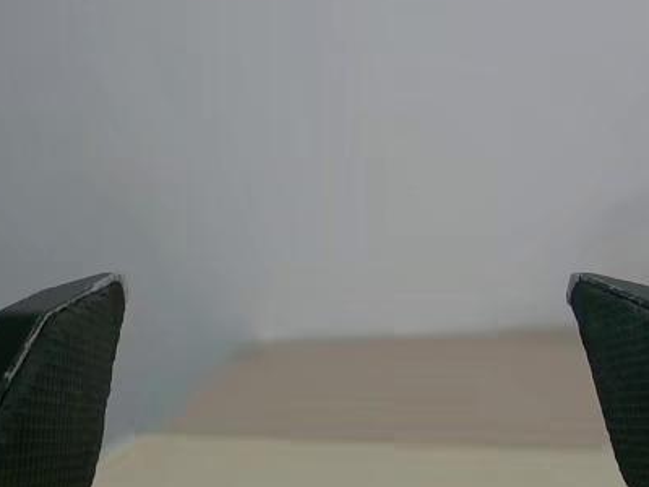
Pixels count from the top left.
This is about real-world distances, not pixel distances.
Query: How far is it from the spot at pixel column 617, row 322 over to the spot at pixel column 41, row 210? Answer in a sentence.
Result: It's about 79.5 centimeters.
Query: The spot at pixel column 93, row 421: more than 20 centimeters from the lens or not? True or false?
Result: false
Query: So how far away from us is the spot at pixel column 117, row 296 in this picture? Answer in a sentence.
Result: I'd say 9.7 centimeters.
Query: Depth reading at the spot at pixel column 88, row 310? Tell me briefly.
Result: 8.5 centimeters from the camera.
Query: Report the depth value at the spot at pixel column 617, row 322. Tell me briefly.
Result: About 8.9 centimeters.
